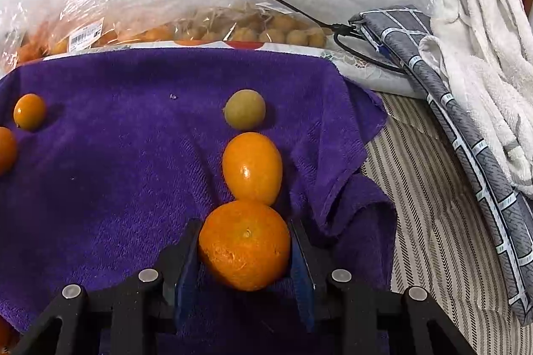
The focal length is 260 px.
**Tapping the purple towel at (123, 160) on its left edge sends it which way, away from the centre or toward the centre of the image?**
Toward the centre.

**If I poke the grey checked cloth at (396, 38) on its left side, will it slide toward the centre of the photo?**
No.

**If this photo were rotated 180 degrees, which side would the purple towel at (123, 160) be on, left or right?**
Right.

